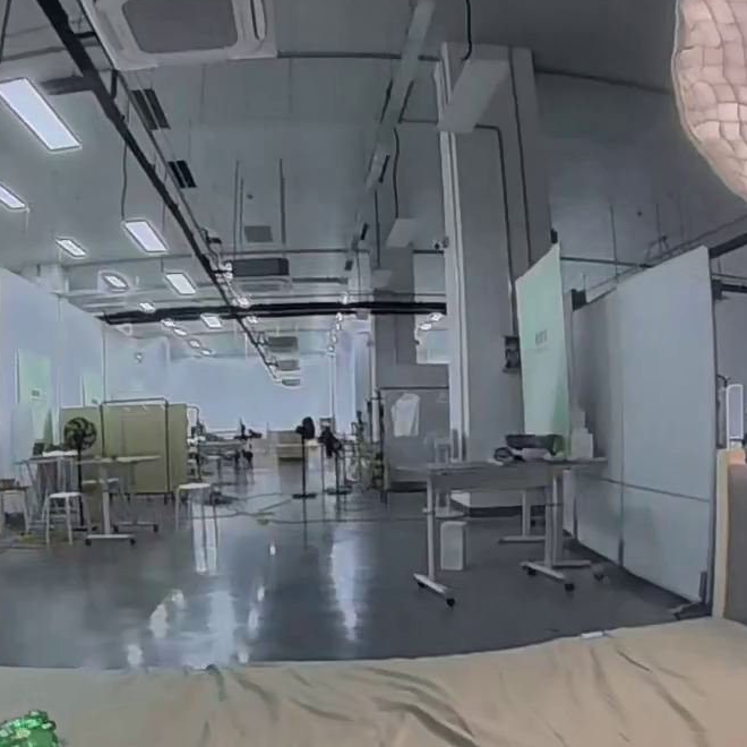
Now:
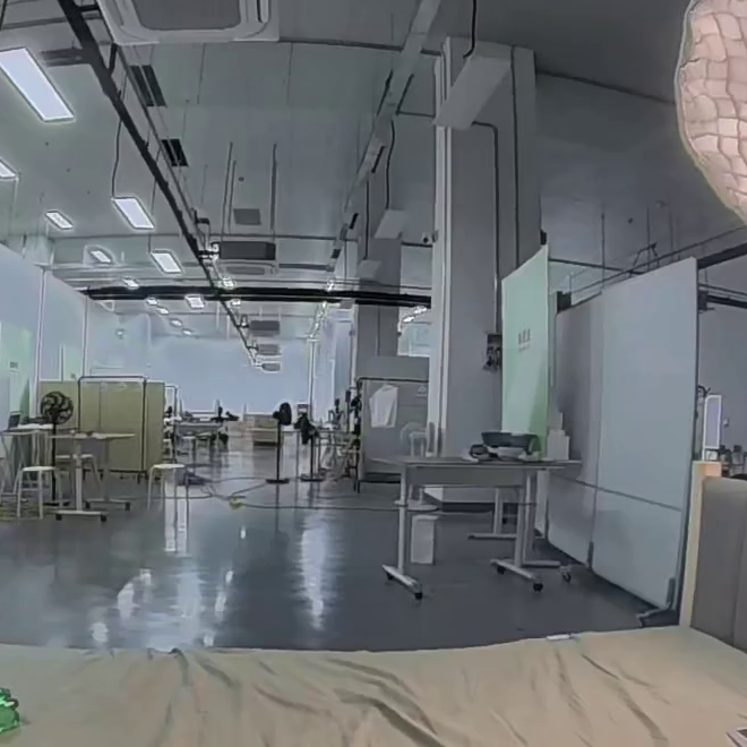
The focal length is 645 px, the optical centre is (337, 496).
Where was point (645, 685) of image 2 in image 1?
[682, 678]
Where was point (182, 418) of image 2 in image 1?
[206, 437]
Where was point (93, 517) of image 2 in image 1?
[122, 541]
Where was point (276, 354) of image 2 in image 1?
[296, 369]
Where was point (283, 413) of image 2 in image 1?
[306, 428]
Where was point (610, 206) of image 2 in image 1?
[618, 200]
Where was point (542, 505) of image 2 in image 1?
[569, 505]
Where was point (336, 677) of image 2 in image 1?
[372, 685]
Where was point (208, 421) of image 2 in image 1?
[232, 439]
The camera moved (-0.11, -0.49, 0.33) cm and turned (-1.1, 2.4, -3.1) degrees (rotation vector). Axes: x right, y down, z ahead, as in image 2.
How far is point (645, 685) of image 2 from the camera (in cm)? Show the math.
In image 1: (682, 678)
Lens distortion: too large to triangulate
Depth by eye ≈ 104.1 cm
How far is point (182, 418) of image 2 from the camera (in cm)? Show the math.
In image 1: (206, 437)
Lens distortion: small
Without the rotation = (206, 437) rotated by (1.1, -2.4, 3.1) degrees = (181, 416)
Disparity in y = 416 - 418 = -2 px, too small to triangulate
Depth by eye ≈ 697.3 cm
